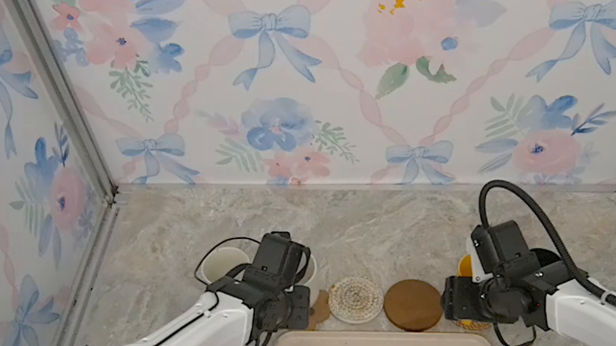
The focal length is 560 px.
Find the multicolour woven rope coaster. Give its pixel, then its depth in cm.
(354, 301), 103.7 cm
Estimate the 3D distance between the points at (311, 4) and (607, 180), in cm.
76.7
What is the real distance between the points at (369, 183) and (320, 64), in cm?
31.4
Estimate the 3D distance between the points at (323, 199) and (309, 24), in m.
0.372
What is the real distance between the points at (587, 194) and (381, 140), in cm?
46.6
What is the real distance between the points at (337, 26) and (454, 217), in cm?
45.0
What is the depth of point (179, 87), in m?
1.071
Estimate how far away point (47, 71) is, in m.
0.998
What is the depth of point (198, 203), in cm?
120.6
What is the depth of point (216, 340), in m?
0.596
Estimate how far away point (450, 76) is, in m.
1.058
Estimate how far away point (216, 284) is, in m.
0.674
